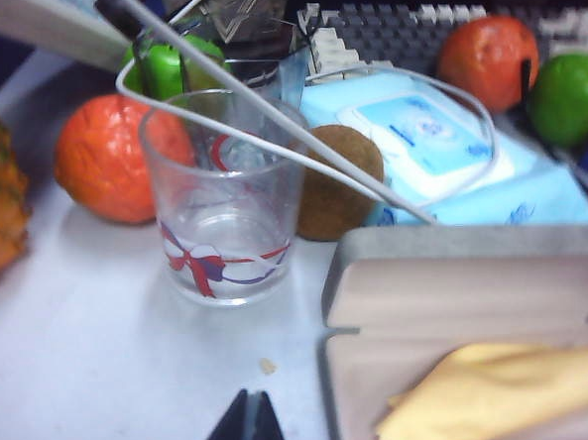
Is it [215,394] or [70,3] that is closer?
[215,394]

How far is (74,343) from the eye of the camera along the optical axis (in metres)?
0.226

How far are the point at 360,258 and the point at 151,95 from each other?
8.11 inches

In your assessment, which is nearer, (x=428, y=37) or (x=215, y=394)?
(x=215, y=394)

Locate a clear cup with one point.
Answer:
(224, 201)

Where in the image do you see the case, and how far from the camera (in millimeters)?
[447,266], 179 millimeters

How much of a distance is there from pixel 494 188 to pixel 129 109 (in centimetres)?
21.7

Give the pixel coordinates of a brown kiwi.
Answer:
(339, 180)

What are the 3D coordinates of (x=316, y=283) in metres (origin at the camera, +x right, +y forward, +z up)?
(0.013, 0.265, -0.038)

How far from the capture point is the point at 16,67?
1.453 ft

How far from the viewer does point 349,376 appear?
8.75 inches

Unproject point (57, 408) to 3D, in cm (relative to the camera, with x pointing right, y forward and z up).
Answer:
(-10.5, 20.2, -8.4)

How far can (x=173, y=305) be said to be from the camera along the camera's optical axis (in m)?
0.246

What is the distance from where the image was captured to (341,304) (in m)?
0.196

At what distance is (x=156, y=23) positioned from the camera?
191mm

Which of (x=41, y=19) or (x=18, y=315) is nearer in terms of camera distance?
(x=18, y=315)

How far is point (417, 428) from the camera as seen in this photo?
19.3cm

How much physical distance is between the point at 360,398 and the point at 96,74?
394 mm

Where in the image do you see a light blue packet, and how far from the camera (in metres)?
(437, 156), 0.295 metres

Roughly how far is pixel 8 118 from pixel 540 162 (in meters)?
0.410

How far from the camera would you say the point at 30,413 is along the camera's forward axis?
19.9cm
